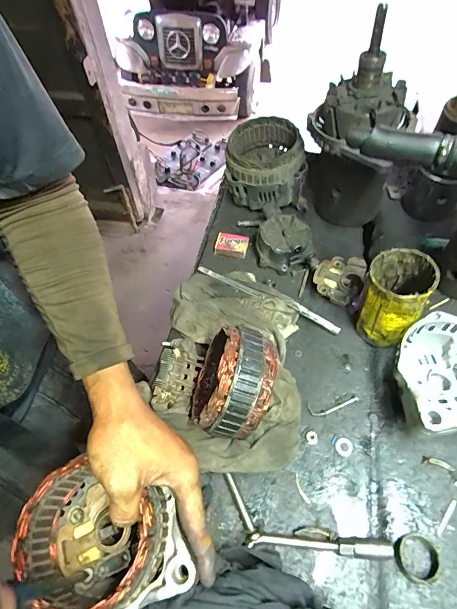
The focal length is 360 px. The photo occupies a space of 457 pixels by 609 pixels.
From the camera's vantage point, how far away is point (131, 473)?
27.1 cm

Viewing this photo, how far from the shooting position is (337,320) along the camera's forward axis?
0.510 metres

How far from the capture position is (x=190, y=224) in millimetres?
1935

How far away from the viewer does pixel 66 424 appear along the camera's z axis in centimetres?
56.1

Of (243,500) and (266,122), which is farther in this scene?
(266,122)

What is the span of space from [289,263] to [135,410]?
0.349m

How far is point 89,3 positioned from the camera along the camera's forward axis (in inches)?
47.71

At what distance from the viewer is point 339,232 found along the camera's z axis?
0.622 meters

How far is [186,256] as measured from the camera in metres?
1.776

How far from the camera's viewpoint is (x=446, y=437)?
0.416 metres

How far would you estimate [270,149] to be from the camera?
2.276ft

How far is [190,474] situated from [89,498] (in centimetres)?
13.1

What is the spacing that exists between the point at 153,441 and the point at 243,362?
10.8 centimetres

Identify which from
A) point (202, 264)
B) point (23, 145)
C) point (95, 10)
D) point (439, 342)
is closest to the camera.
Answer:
point (23, 145)

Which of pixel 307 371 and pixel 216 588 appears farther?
pixel 307 371

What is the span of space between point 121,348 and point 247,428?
0.146m

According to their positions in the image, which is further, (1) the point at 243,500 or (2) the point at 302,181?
(2) the point at 302,181

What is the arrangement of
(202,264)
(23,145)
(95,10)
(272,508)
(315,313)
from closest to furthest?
(23,145), (272,508), (315,313), (202,264), (95,10)

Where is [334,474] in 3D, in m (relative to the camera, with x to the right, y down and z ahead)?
(0.117, 0.189, 0.399)

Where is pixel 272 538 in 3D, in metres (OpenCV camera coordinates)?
(0.043, 0.233, 0.359)

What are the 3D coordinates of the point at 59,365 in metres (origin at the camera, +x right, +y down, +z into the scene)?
(-0.228, 0.082, 0.486)

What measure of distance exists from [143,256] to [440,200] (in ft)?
4.610

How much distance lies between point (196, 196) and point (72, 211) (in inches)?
69.90
